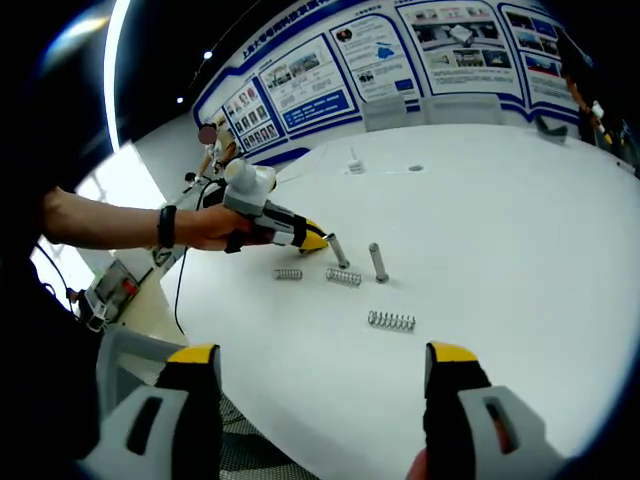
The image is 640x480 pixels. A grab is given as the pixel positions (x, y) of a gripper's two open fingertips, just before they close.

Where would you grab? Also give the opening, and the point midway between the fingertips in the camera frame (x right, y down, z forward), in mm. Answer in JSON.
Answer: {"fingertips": [[388, 335], [395, 306]], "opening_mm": 37, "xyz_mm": [75, 79, 211]}

